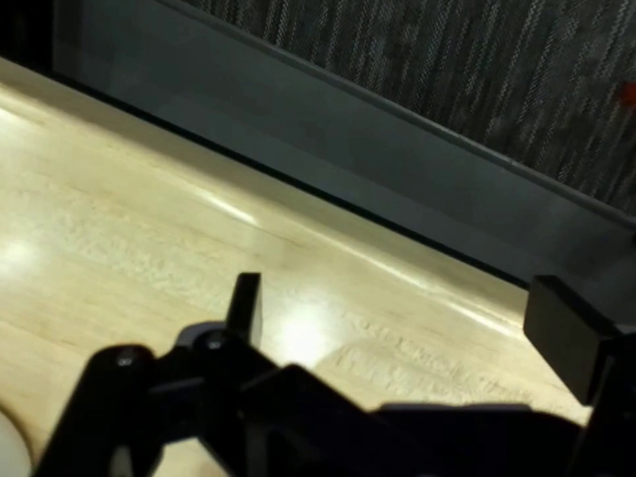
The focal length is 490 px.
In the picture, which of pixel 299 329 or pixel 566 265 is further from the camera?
pixel 566 265

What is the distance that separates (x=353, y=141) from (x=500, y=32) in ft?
1.239

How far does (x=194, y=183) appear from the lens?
0.192m

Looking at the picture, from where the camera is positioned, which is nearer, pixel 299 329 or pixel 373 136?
pixel 299 329

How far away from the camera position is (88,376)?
0.098 m

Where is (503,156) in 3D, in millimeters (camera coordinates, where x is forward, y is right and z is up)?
(1100, 414, 185)

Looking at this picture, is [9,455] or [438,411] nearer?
[438,411]

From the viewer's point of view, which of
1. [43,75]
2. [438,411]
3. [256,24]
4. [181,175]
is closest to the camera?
[438,411]

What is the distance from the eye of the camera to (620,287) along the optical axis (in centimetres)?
115.1

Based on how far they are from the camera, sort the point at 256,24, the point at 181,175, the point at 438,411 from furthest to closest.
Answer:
the point at 256,24 → the point at 181,175 → the point at 438,411

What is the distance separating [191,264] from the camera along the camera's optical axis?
0.201 meters

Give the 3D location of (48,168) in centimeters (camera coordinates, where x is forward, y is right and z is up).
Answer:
(19.6, -11.0, 2.9)

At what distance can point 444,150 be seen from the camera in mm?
1120

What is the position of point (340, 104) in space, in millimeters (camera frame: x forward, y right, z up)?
(1125, 51, 310)

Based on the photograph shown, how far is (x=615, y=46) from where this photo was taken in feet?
3.235

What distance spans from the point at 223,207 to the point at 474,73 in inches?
38.99

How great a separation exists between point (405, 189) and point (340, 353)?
995mm

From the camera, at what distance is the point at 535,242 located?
1.150 meters

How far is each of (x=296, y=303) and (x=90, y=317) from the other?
0.094m

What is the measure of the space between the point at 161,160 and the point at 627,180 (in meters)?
1.157

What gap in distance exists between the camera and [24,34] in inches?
42.14

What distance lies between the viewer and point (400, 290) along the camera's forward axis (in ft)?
0.634

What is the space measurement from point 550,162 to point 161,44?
0.931 metres
